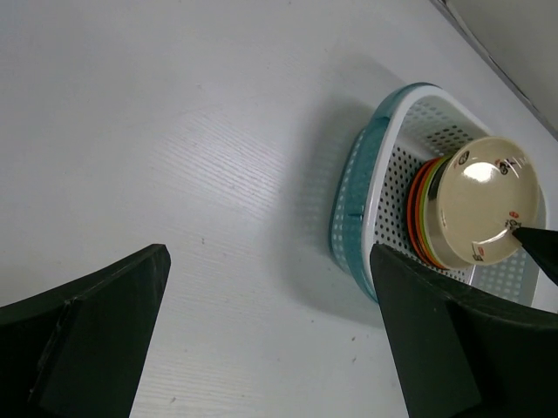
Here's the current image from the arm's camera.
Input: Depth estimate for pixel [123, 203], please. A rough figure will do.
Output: 0.29 m
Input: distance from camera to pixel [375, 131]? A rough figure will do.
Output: 0.34 m
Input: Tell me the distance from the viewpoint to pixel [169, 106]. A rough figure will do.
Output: 0.31 m
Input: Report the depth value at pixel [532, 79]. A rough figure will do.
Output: 0.62 m
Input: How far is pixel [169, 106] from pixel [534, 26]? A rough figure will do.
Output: 0.57 m
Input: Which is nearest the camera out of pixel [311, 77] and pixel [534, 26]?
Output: Pixel [311, 77]
